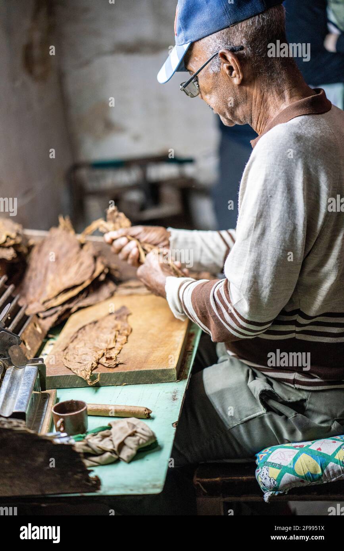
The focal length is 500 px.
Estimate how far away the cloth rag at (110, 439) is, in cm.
136.9
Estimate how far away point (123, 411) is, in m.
1.530
